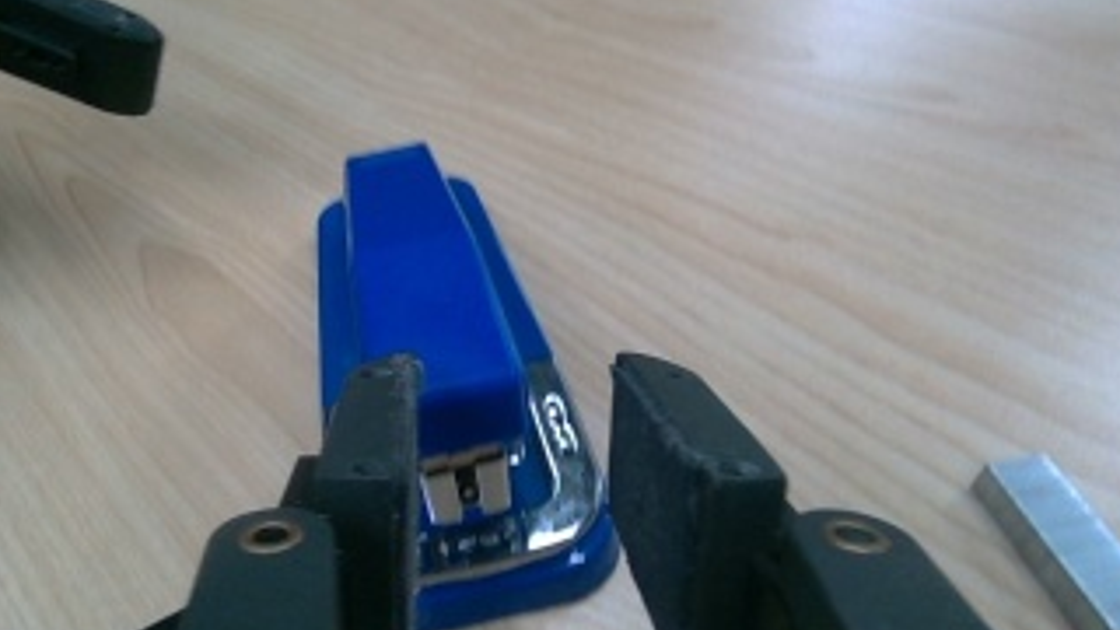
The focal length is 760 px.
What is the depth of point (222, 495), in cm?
17.7
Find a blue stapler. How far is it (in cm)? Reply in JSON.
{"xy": [418, 288], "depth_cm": 12.9}
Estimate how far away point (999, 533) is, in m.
0.15
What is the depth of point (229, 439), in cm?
18.8
